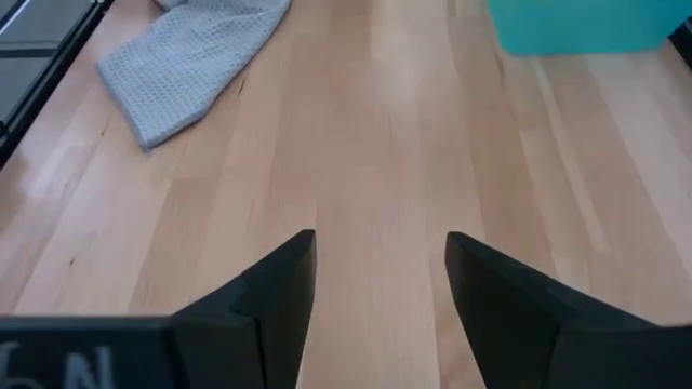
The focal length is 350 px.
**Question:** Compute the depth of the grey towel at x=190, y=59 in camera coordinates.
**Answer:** Around 41.6 cm.

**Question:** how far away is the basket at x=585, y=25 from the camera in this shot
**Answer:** Approximately 35.8 cm.

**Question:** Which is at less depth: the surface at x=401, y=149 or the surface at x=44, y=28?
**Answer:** It's the surface at x=401, y=149.

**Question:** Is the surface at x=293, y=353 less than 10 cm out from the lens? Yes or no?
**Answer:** Yes

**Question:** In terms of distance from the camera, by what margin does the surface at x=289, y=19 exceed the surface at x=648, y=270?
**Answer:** I'd say 20.0 cm.

